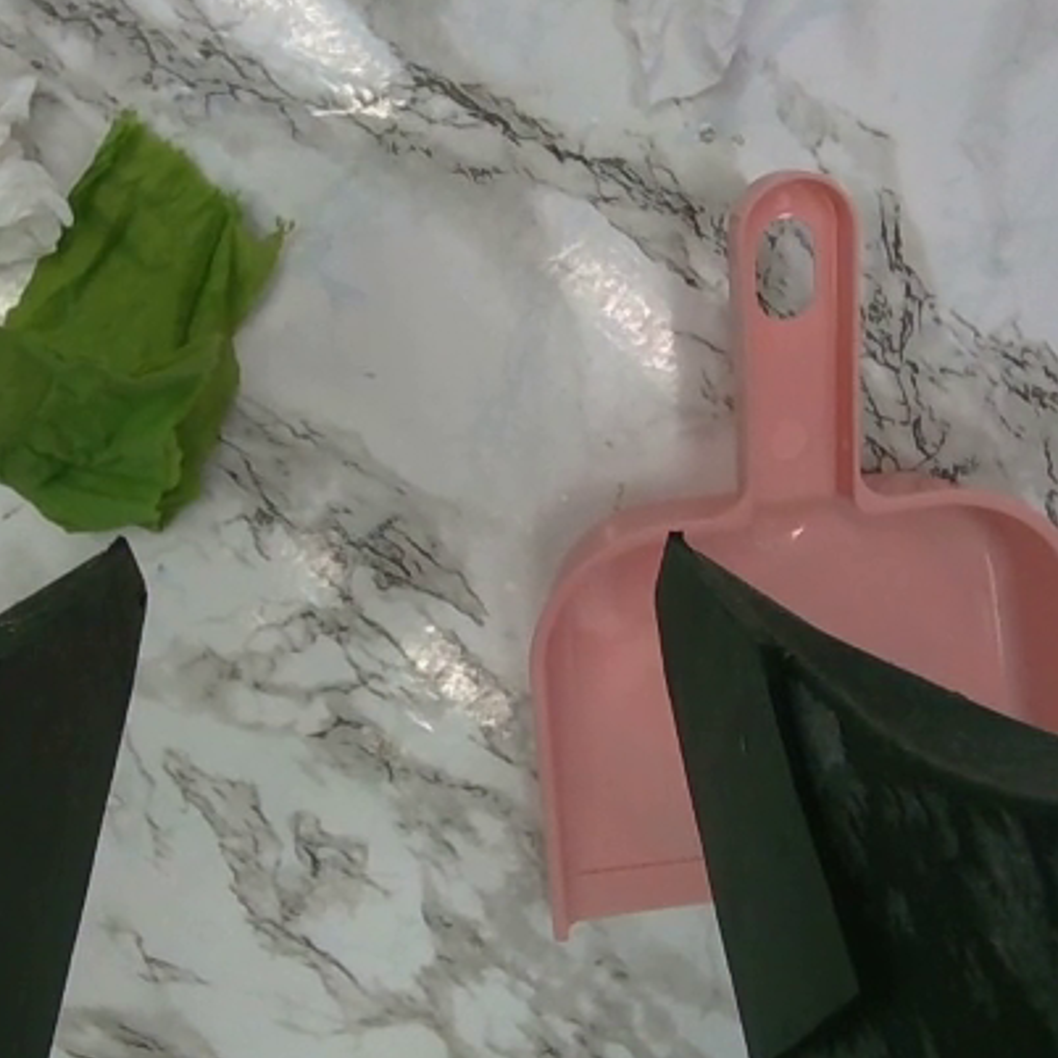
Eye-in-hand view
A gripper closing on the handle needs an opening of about 2.7 cm.
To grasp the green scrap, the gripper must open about 6.2 cm.
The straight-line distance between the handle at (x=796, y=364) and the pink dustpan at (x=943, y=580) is 8.5 cm.
